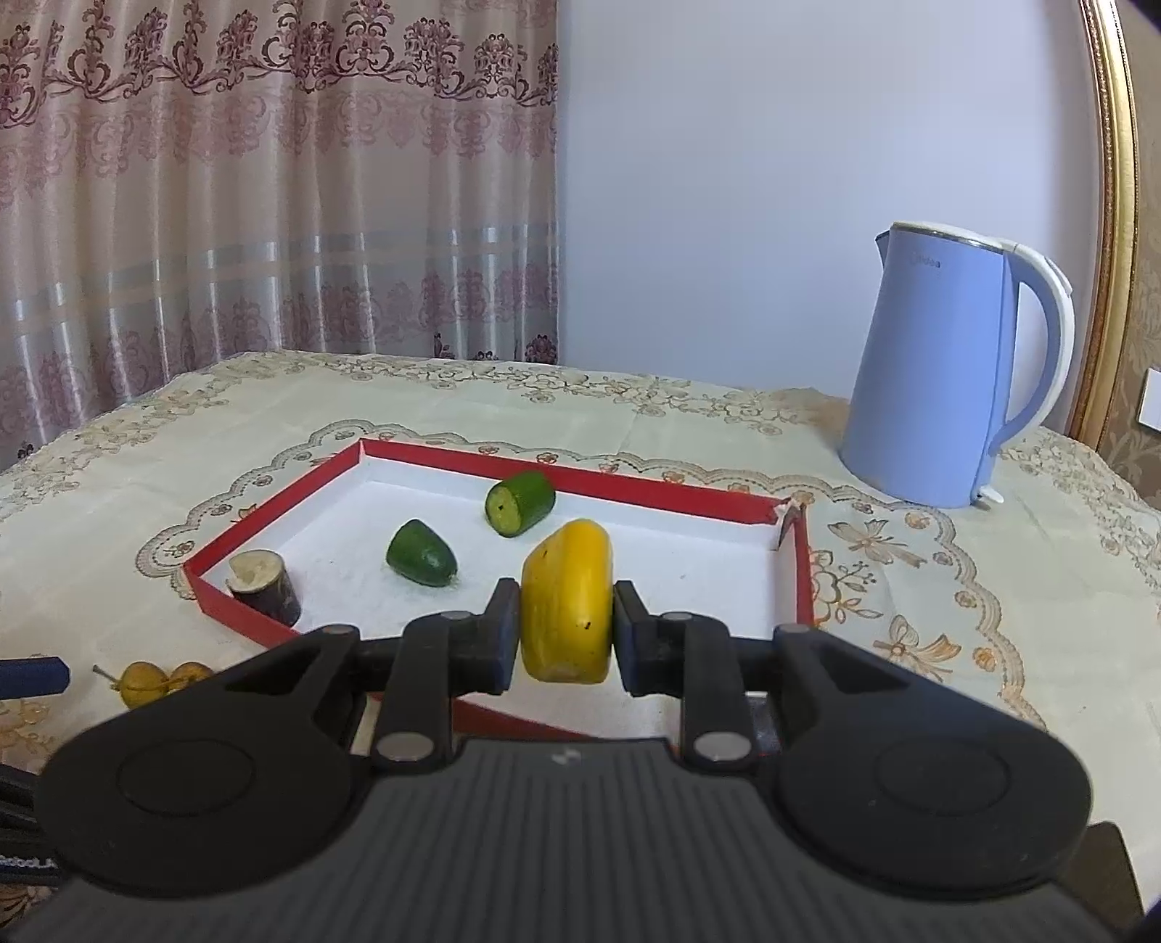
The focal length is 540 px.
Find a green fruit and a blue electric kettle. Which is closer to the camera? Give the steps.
Green fruit: pixel (417, 555), depth ~ 28.3 cm
Blue electric kettle: pixel (929, 423), depth ~ 36.9 cm
Comparison: 28.3 < 36.9
Closer: green fruit
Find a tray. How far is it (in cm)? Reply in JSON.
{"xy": [727, 555], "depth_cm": 32.2}
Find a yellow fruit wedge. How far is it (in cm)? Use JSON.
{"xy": [566, 581], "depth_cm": 12.3}
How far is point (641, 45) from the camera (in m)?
1.004
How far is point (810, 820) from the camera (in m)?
0.041
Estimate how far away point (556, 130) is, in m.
1.213
